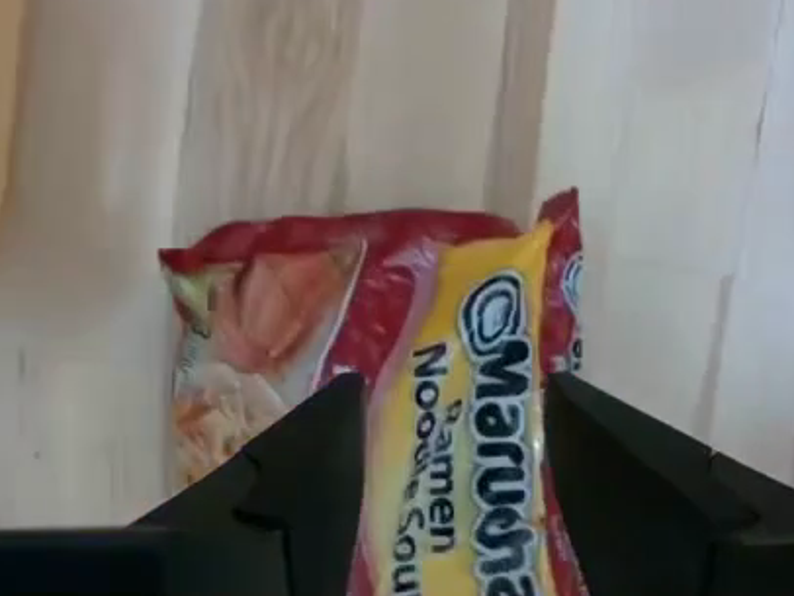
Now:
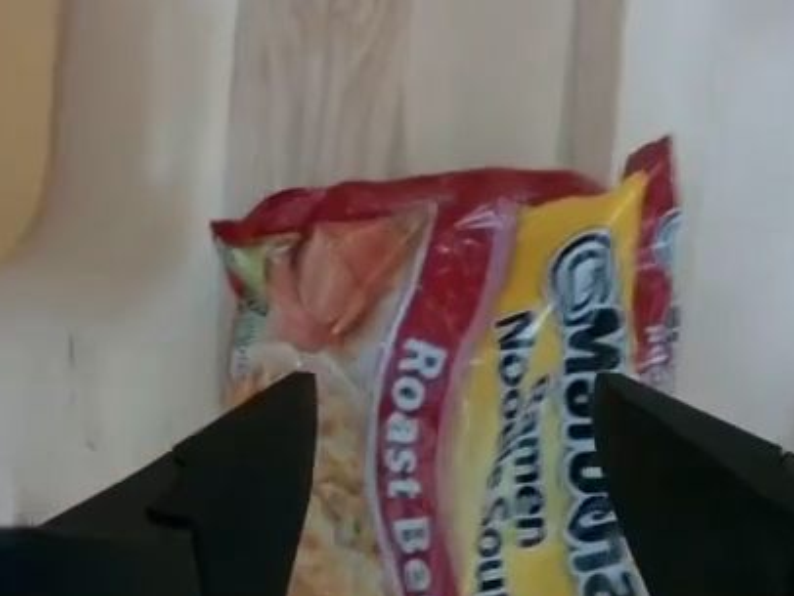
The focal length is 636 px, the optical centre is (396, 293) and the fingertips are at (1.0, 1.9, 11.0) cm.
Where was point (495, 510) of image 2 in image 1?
[411, 520]
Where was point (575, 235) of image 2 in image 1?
[490, 274]
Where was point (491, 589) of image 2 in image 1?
[405, 590]
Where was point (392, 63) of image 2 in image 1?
[336, 107]
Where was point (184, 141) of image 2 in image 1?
[138, 171]
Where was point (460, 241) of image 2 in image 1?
[387, 276]
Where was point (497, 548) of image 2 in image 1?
[412, 553]
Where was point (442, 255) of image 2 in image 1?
[370, 288]
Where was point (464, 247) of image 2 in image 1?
[390, 282]
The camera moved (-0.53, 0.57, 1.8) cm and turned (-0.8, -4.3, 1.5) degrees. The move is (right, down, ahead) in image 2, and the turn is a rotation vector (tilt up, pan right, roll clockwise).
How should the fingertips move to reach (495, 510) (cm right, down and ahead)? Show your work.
Match in image 1: (411, 520)
Lens distortion: small, but the parallax is too slight for a reliable depth
Depth ≈ 14.2 cm
Right of the camera = (x - centre x) × depth / focal length = (495 - 396) × 14.2 / 636 = 2.2 cm
Down from the camera = (y - centre y) × depth / focal length = (510 - 293) × 14.2 / 636 = 4.8 cm
Offset = (right, down, depth) - fingertips = (2.2, 4.8, 14.2) - (1.0, 1.9, 11.0) = (1.2, 2.9, 3.2) cm
Is that point where the fingertips would close? no
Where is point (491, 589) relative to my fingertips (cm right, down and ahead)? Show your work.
Match in image 1: (405, 590)
Lens distortion: small
With the camera's turn undone = (405, 590) rotated by (0.8, 4.3, -1.5) degrees = (460, 580)
Shift in x = 460 - 491 = -31 px
Pixels from centre = 460 - 396 = 64 px
Depth = (focal length × move right - pixels from centre × move ahead) / shift = (636 × (-0.53) - 64 × 1.8) / (-31) = (-337.08 - 115.2) / (-31) = -452.28 / (-31) = 14.6 cm
Right of the camera = (x - centre x) × depth / focal length = (491 - 396) × 14.6 / 636 = 2.2 cm
Down from the camera = (y - centre y) × depth / focal length = (589 - 293) × 14.6 / 636 = 6.8 cm
Offset = (right, down, depth) - fingertips = (2.2, 6.8, 14.6) - (1.0, 1.9, 11.0) = (1.2, 4.9, 3.6) cm
Is that point where the fingertips would close? no
